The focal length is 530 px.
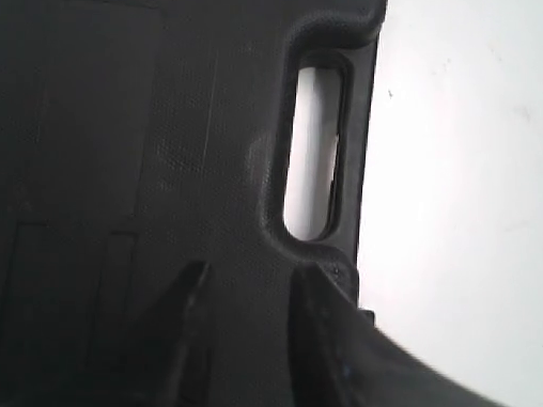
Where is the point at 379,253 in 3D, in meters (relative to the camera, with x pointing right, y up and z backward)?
(0.059, -0.027, -0.292)

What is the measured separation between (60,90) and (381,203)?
0.573 ft

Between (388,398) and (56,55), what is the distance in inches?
8.45

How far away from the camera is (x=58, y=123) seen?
0.226 metres

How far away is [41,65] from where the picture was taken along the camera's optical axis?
22.7 centimetres

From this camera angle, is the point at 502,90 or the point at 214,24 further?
the point at 502,90

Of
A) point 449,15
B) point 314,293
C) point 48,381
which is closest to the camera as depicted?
point 314,293

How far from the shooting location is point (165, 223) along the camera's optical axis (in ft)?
0.748

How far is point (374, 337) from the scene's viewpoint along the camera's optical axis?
87 millimetres

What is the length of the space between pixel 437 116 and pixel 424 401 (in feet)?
0.849

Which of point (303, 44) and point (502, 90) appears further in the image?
point (502, 90)

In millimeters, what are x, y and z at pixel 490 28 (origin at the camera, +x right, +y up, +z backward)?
(126, 102, -310)

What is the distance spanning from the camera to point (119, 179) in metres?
0.227

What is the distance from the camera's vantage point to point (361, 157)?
25.9 centimetres

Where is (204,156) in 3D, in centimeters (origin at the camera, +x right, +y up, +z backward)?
(-3.0, 2.1, -23.2)

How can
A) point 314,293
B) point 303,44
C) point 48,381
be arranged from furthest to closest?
point 303,44
point 48,381
point 314,293

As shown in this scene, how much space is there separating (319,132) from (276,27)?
2.79 inches

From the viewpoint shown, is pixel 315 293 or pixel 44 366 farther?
pixel 44 366

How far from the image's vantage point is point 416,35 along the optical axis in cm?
30.4

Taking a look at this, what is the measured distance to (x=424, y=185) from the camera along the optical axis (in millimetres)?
298

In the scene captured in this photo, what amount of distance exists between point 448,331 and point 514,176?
0.310 feet

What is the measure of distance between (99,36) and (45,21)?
0.97 inches

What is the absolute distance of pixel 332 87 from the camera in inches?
11.62
